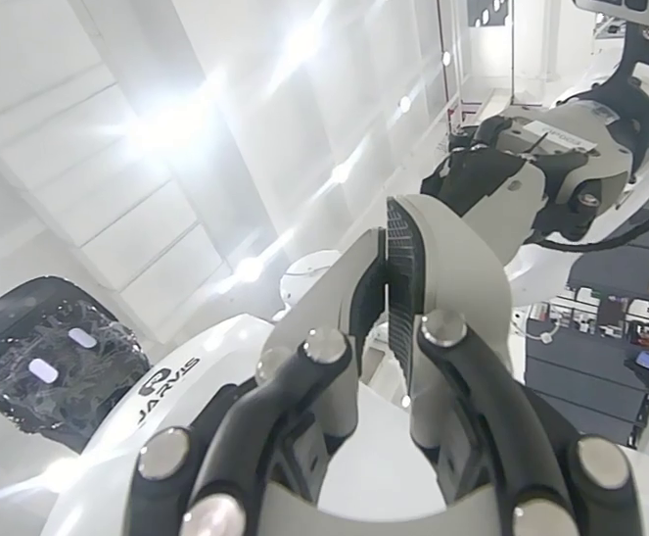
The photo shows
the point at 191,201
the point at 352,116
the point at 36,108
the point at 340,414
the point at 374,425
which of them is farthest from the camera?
the point at 352,116

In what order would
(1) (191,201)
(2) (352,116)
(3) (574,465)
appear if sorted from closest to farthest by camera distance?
(3) (574,465) → (1) (191,201) → (2) (352,116)

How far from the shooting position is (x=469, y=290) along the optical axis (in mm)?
98

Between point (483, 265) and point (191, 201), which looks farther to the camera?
point (191, 201)

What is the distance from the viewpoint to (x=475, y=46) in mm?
7278

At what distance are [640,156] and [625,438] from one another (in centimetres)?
578.4

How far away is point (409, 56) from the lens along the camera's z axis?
6736mm

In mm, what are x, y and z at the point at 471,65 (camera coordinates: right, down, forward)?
(2799, -3836, 7571)

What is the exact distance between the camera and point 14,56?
11.913 feet

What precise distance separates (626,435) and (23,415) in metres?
5.743

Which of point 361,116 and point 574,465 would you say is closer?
point 574,465

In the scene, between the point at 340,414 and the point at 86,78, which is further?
the point at 86,78

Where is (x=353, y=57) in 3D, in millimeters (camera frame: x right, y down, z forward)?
(448, -3011, 5928)

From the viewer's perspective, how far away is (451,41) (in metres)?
7.145

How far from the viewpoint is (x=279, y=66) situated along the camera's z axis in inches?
204.74

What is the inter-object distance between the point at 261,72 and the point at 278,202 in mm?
1634

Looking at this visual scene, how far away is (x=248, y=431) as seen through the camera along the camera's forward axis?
2.92 inches

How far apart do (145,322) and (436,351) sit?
5.461 m

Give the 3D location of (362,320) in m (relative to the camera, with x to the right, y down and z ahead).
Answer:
(0.010, 0.012, 0.108)

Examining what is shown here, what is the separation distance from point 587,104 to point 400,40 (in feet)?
23.800

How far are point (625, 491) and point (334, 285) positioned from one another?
0.068 metres

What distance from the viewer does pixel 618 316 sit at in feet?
14.122

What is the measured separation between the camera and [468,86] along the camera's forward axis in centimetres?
788.6
